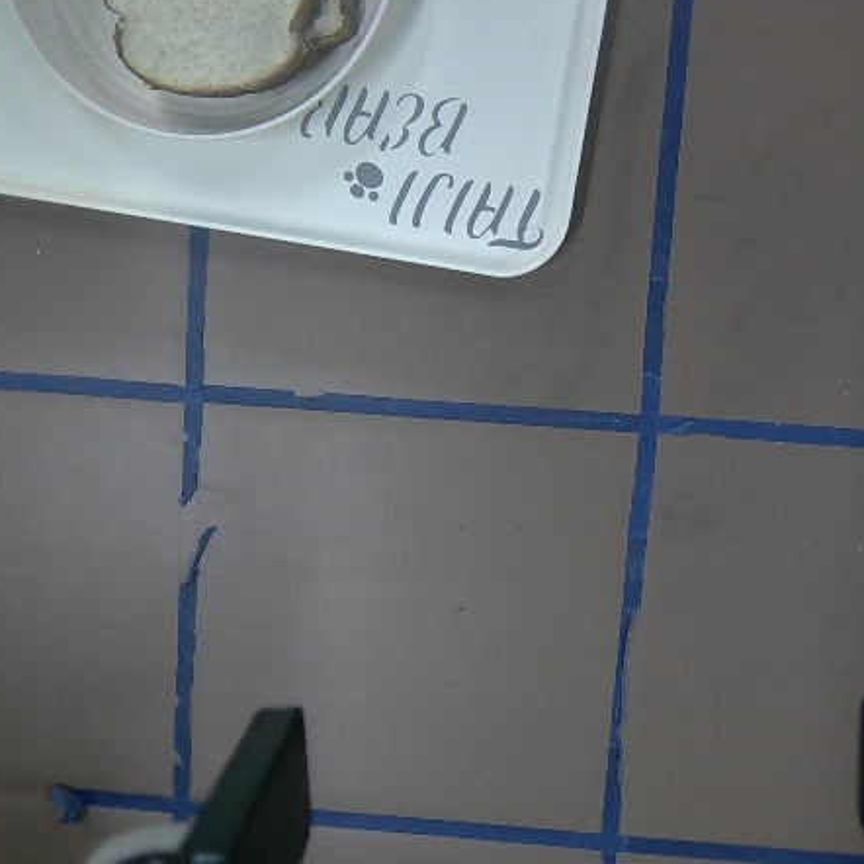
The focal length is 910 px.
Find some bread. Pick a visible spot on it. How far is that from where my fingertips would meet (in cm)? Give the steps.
Where the fingertips would meet: pixel (577, 722), depth ≈ 16.0 cm
Bread: pixel (225, 8), depth ≈ 44.8 cm
Ahead = object depth - fingertip depth = 44.8 - 16.0 = 28.8 cm
Right of the fingertips ≈ -15.2 cm
Down from the fingertips ≈ -24.8 cm
Total distance = √(ahead² + right² + down²) = √(28.8² + (-15.2)² + (-24.8)²) = 40.9 cm
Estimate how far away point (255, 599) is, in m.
0.499
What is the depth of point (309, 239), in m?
0.472
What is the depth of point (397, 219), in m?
0.475
